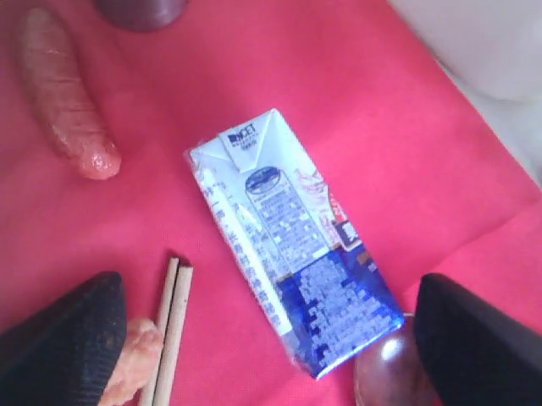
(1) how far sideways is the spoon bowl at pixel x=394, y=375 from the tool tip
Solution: Looks like 5.6 centimeters to the right.
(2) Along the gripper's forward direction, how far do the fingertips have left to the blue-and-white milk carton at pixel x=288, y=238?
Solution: Approximately 4.7 centimeters.
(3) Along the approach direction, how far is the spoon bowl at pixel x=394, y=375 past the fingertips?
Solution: About 4.9 centimeters along the axis.
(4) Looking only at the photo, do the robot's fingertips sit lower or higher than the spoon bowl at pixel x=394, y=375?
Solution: In the photo, the robot's fingertips appear higher than the spoon bowl at pixel x=394, y=375.
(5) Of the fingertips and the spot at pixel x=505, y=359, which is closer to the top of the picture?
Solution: The fingertips are closer to the top edge than the spot at pixel x=505, y=359.
